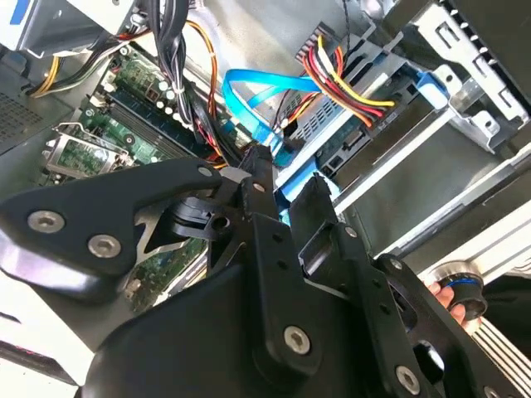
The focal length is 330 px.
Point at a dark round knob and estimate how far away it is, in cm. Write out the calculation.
Position in the image: (467, 285)
Edge pixels: (457, 273), (474, 318)
Span in the image = √((474 − 457)² + (318 − 273)²) = 48 px
Real span ≈ 5.9 cm
Distance from the camera = focal length × real span ÷ span in the image = 330 × 5.9 ÷ 48 = 40.6 cm
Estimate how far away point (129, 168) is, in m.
0.092
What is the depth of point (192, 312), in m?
0.066
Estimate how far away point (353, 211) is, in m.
0.304
